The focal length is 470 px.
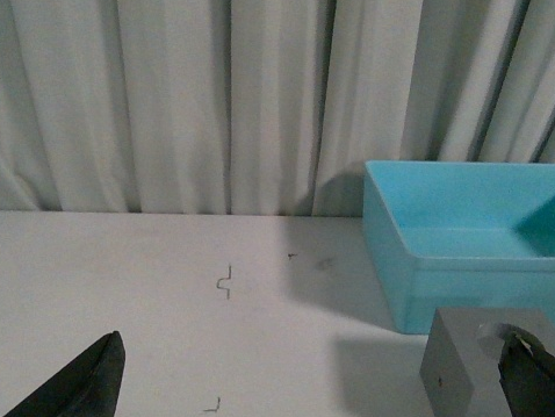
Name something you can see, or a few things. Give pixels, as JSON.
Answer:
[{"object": "round-hole cube", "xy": [470, 392]}]

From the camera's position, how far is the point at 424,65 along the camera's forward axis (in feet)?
1.970

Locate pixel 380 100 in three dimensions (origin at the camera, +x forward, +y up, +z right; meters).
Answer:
(0.599, 0.135, 0.129)

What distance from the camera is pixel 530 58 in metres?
0.587

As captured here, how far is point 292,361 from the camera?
1.448ft

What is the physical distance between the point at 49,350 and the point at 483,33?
0.600m

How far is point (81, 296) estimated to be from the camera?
0.515 metres

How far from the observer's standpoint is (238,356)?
445mm

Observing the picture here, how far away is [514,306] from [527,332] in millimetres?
94

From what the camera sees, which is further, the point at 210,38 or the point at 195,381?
the point at 210,38

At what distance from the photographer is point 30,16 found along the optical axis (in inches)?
20.99

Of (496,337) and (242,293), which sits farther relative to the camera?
(242,293)

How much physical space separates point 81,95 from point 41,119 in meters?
0.065

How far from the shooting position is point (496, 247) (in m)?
0.634

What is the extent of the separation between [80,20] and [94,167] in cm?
18.7

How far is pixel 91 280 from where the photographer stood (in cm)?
54.2

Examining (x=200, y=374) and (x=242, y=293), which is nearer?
(x=200, y=374)

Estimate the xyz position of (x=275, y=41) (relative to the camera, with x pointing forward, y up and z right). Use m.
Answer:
(0.560, 0.196, -0.003)
